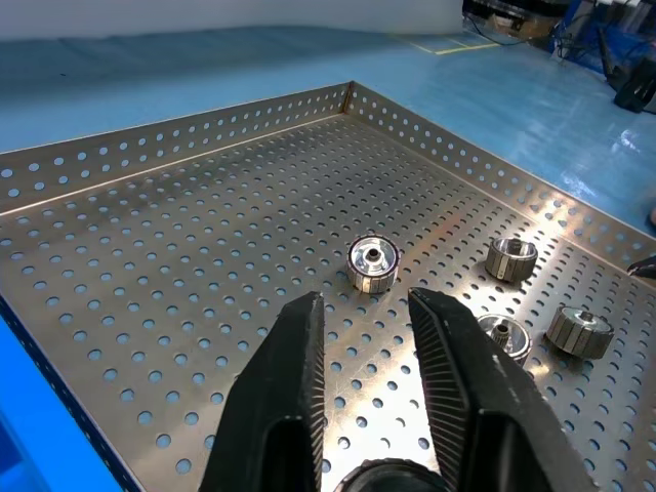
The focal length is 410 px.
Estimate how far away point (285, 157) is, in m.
0.391
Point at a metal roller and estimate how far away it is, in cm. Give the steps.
Position in the image: (510, 260)
Edges: (488, 253), (533, 266)
Apparent size = sqrt((533 - 488)**2 + (266 - 253)**2) = 47 px
Physical size ~ 3.5 cm
Depth = focal length * physical size / apparent size = 410 * 3.5 / 47 = 30.5 cm
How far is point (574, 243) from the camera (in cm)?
39.0
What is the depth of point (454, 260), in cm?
32.5
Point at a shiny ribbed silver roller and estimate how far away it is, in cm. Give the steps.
Position in the image: (372, 263)
Edges: (366, 292), (378, 235)
Apparent size = sqrt((378 - 366)**2 + (292 - 235)**2) = 58 px
Physical size ~ 4.3 cm
Depth = focal length * physical size / apparent size = 410 * 4.3 / 58 = 30.4 cm
